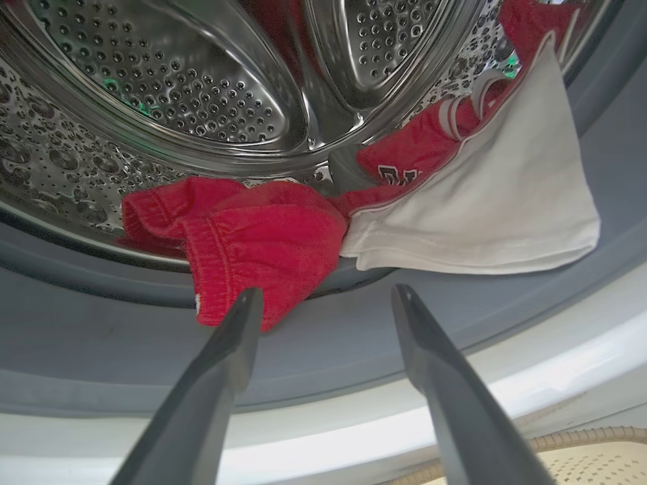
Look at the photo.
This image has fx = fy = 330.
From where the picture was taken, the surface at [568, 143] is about 0.14 m away.
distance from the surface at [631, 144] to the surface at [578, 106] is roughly 0.03 m
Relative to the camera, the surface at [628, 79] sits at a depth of 0.12 m.
